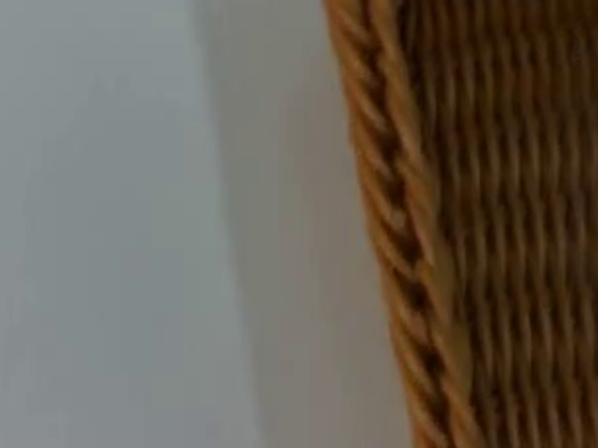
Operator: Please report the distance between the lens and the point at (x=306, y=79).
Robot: 0.348 metres
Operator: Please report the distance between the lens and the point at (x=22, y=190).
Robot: 0.326 metres
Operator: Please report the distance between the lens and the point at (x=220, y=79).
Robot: 0.345 metres
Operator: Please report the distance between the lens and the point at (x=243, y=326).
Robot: 0.321 metres
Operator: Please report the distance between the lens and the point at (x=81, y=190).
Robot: 0.329 metres
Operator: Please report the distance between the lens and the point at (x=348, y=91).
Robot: 0.281 metres
